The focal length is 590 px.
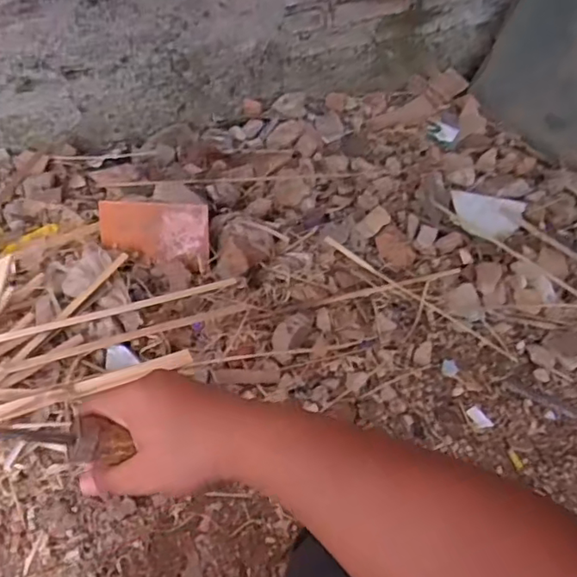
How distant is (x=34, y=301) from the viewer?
986 millimetres

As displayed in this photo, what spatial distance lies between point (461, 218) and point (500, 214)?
0.293 feet

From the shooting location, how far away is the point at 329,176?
4.405 ft

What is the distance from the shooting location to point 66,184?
126.5cm

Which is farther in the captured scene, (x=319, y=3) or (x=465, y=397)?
(x=319, y=3)

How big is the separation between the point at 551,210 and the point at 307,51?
69.1 centimetres

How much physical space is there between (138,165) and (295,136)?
378 millimetres

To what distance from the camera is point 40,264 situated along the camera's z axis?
1.076m

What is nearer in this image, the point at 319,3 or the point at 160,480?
the point at 160,480

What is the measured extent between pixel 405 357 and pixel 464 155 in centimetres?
64.8

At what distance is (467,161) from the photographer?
4.694ft

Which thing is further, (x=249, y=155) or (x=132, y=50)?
(x=249, y=155)

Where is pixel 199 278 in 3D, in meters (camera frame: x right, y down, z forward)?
(-0.162, -0.018, 1.074)

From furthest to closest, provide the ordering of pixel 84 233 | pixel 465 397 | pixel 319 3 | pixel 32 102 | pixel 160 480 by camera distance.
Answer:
1. pixel 319 3
2. pixel 32 102
3. pixel 84 233
4. pixel 465 397
5. pixel 160 480

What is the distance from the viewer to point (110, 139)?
1369 mm

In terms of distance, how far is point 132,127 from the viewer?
137.0cm

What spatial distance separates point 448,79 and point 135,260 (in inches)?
40.87

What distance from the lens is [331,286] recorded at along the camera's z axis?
111.1 centimetres

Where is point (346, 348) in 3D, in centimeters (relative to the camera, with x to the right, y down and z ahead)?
(10.2, 10.5, 103.3)

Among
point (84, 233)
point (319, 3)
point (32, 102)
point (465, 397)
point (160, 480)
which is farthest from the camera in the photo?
point (319, 3)

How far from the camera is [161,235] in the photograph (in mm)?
1065

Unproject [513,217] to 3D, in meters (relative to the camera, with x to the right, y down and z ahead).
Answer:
(0.496, -0.156, 1.298)

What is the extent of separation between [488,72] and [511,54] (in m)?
0.078
